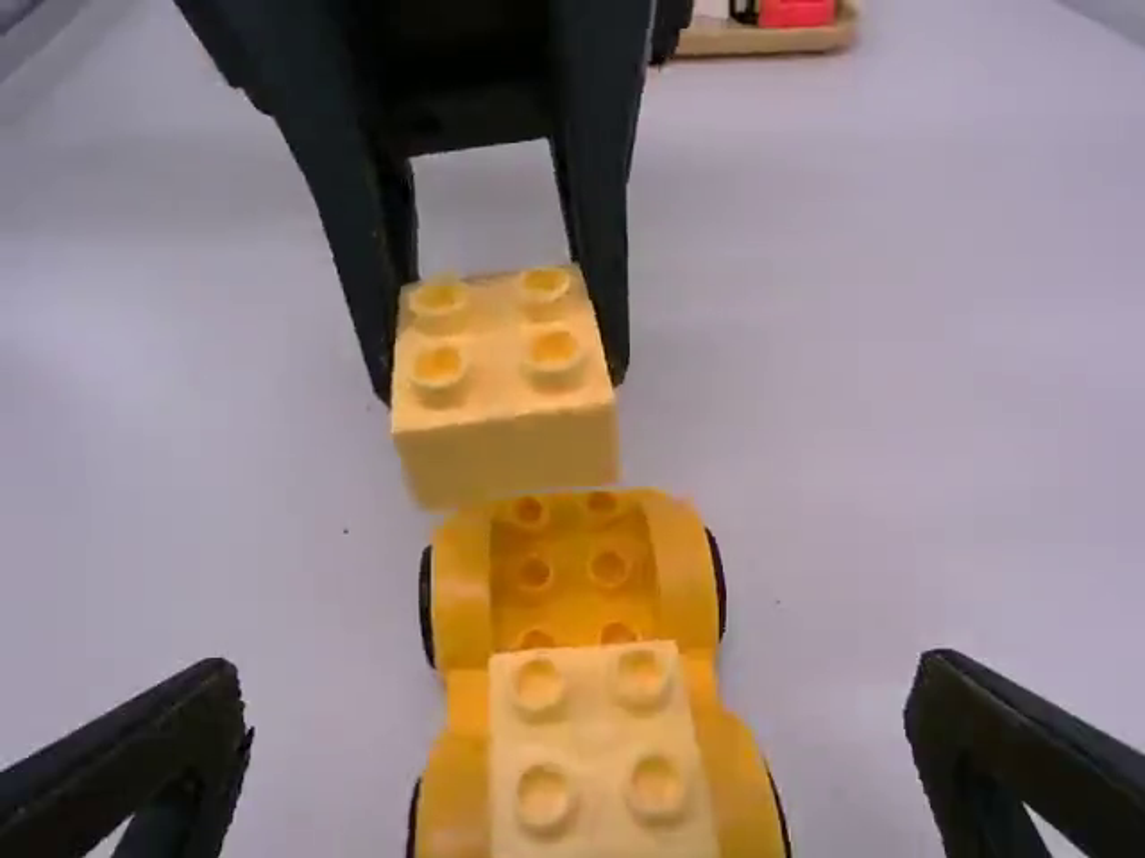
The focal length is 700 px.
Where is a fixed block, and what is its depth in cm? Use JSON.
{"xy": [503, 412], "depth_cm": 9.8}
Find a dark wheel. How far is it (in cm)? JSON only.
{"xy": [712, 549], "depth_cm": 15.0}
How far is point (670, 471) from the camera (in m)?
0.193
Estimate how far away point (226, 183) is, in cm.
30.7
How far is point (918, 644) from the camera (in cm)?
15.8
